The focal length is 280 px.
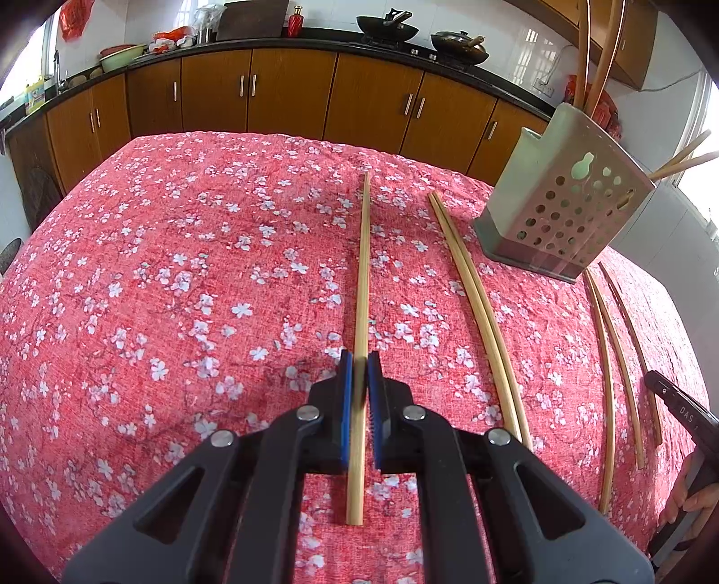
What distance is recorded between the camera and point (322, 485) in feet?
0.299

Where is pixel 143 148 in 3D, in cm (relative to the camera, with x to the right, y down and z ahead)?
(-27.1, -18.3, 23.0)

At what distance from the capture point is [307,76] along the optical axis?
0.895 m

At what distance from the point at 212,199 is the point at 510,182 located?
0.234m

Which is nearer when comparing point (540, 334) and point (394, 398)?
point (394, 398)

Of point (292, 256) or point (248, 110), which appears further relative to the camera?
point (248, 110)

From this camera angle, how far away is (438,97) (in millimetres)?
965

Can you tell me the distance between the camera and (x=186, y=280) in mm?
137

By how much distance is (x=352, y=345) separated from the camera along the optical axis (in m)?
0.136

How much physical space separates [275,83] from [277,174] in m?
1.099

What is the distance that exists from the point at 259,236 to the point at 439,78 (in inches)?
48.05

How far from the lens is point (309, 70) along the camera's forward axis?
873mm

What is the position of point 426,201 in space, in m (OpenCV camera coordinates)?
(0.063, -0.085, 0.240)

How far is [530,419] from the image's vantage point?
0.125 metres

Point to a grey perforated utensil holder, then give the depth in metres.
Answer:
(562, 211), 0.164 metres

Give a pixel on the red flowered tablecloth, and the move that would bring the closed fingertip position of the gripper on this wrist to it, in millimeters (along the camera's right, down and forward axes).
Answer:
(157, 292), offset (-114, -35, -3)

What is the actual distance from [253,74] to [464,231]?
1229mm

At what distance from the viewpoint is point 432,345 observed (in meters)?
0.145

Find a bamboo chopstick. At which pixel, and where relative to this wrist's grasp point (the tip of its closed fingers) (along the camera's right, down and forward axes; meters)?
(363, 279), offset (0.003, -0.043, 0.031)
